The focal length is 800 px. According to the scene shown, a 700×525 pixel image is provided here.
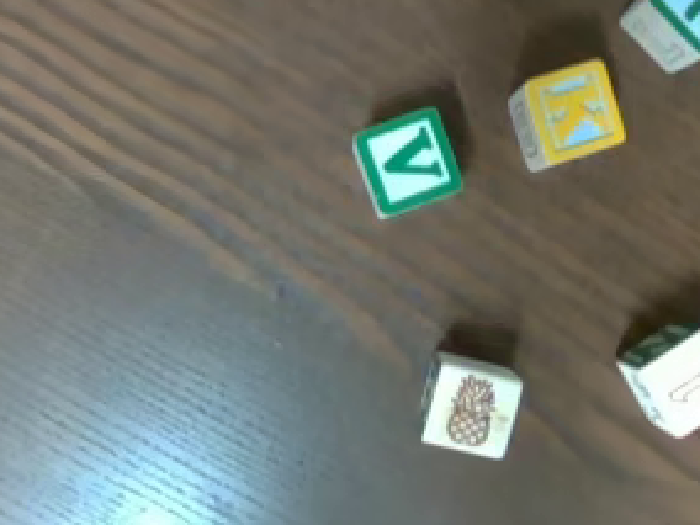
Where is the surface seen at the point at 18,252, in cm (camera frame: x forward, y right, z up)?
(30.8, -12.1, 0.3)

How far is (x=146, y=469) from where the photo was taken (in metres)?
0.310

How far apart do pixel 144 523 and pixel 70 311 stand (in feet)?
0.279

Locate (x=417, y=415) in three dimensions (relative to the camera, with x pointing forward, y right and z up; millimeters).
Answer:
(309, 27, -60)

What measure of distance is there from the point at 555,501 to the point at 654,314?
84 millimetres

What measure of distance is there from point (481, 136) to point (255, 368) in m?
0.124

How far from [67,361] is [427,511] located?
14.8 cm

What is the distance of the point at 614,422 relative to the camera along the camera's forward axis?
30.9 cm

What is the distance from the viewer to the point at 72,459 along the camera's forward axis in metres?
0.310

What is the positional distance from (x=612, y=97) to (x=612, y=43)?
0.137 feet

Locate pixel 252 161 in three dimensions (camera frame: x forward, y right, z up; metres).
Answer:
(0.307, -0.036, 0.038)

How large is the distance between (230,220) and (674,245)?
0.173 m

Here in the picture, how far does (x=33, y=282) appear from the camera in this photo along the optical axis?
30.8 centimetres

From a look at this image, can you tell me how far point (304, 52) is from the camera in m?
0.306

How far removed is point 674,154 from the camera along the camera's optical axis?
1.005ft

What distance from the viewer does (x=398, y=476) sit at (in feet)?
1.016

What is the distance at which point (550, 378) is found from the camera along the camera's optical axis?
12.15 inches

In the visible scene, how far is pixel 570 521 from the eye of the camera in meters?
0.310
